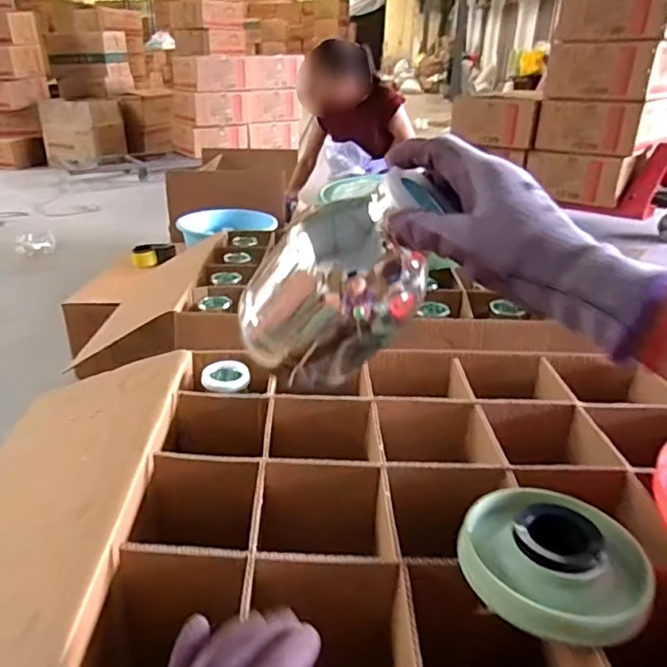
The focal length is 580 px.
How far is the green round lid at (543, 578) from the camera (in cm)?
42.8
